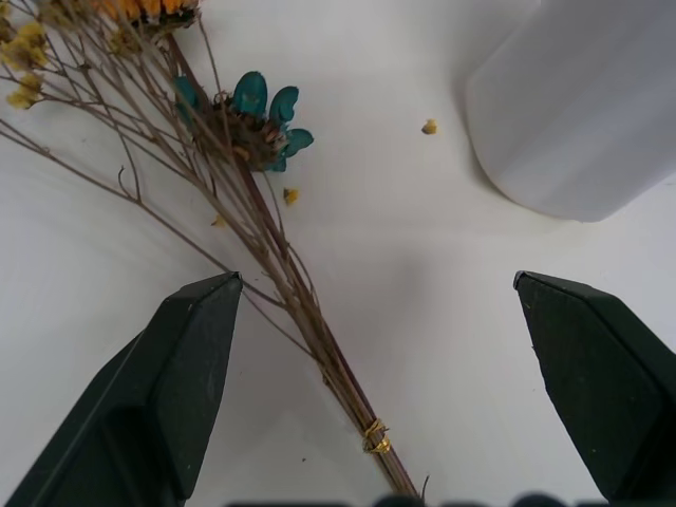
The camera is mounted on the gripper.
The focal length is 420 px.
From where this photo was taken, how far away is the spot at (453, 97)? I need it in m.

0.184 m

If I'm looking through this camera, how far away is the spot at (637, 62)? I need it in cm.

10.5 cm

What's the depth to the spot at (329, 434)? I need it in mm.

141 mm

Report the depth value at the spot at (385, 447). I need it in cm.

13.7 cm

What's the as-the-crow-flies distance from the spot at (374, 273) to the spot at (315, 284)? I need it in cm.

2.3 cm

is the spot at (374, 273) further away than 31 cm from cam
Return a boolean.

false

